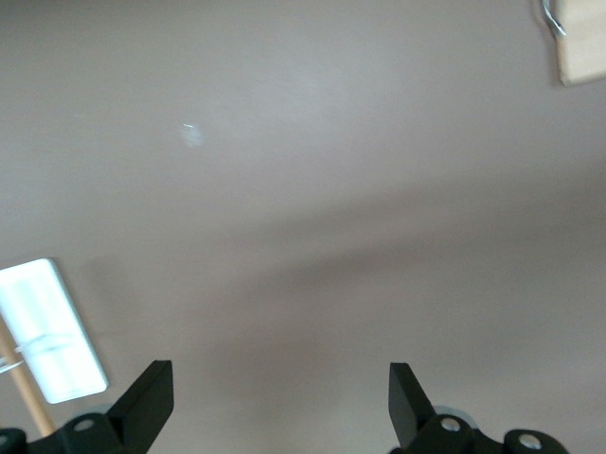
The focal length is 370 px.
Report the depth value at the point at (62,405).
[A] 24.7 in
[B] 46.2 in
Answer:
A
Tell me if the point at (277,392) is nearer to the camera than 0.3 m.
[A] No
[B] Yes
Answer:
A
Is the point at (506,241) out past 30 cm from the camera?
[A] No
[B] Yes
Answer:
B
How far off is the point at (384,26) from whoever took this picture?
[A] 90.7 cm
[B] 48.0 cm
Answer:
B
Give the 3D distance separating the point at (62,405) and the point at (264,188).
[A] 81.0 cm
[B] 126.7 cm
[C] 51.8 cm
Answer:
C
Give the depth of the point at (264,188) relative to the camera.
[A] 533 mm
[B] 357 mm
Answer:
A
